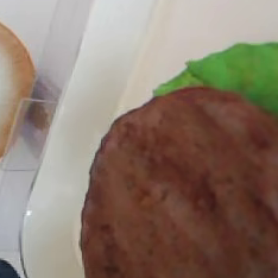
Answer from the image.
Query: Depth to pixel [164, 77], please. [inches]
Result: 9.6
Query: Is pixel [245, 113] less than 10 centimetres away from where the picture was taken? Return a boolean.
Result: false
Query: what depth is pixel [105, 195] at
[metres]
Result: 0.169
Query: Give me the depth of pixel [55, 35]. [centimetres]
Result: 26.6
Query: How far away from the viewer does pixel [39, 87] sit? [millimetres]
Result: 314
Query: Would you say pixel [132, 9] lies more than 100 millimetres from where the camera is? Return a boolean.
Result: true
